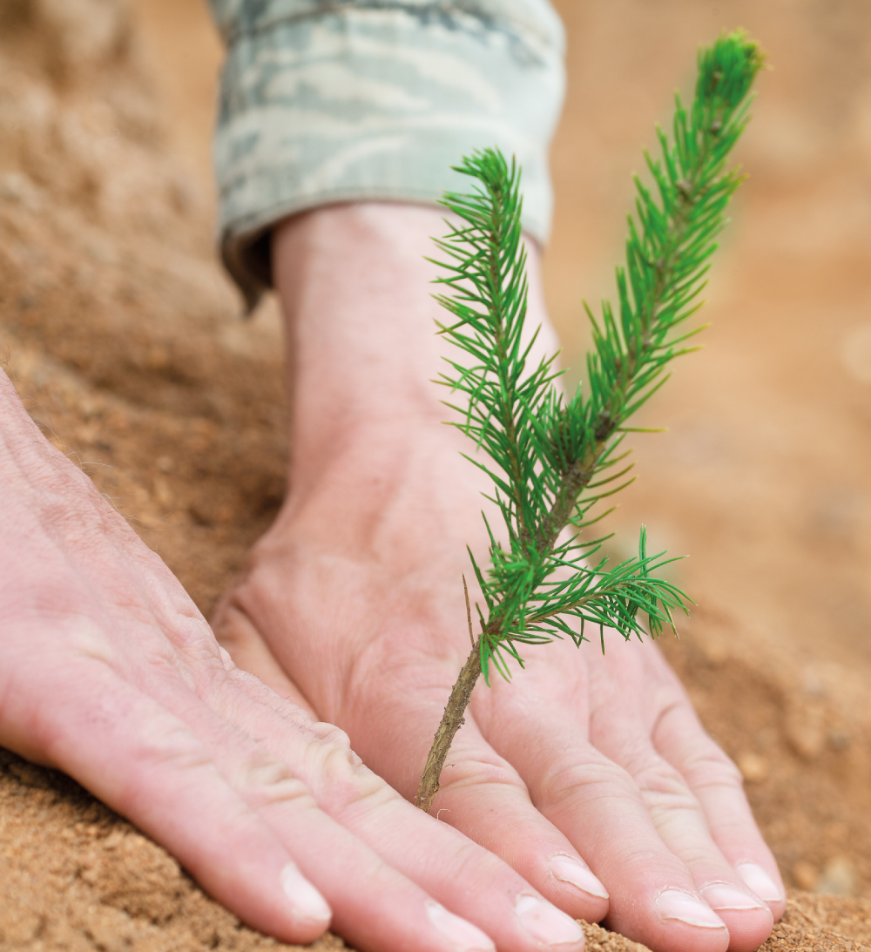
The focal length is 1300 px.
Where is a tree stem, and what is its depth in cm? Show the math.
Pixel: (449, 728)
Edge pixels: (420, 806), (479, 635)
Size in pixels = sqrt((479 - 420)**2 + (806 - 635)**2) = 181 px
Physical size ~ 4.0 cm
Depth = focal length * physical size / size in pixels = 1300 * 4.0 / 181 = 28.7 cm
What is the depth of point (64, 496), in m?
0.30
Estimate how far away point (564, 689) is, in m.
0.36
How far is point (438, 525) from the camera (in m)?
0.40
